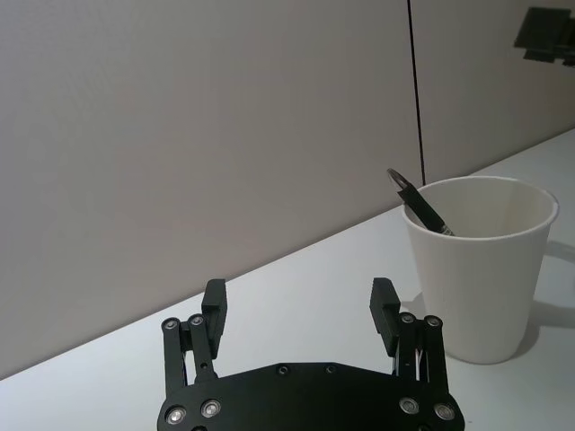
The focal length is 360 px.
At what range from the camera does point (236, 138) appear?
0.38m

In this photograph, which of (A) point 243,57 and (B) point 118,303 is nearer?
(A) point 243,57

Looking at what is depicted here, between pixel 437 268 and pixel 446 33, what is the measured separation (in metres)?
0.36

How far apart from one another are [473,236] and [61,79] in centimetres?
35.9

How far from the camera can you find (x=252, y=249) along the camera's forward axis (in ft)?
1.40

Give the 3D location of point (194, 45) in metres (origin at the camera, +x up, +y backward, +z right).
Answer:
(0.161, -0.329, -0.086)

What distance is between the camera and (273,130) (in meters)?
0.39

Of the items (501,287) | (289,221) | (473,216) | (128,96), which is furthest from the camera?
(289,221)

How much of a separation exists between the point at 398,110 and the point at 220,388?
0.41 meters

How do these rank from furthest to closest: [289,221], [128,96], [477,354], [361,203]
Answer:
[361,203], [289,221], [128,96], [477,354]

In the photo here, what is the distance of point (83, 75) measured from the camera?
0.993 feet

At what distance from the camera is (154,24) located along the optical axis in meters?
0.31

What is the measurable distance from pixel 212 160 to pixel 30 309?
0.23m

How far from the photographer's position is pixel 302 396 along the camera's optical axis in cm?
11.9

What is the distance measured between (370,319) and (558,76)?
521 mm

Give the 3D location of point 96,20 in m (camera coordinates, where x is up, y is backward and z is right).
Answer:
(0.166, -0.294, -0.160)

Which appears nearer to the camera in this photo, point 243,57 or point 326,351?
point 326,351

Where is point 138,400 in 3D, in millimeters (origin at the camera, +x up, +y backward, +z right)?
(-153, -293, -123)

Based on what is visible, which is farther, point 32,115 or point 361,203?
point 361,203

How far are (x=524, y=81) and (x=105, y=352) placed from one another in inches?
25.78

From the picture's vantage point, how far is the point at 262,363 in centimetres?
29.6

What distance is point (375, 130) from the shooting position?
442mm

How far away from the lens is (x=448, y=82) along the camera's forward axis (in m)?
0.46
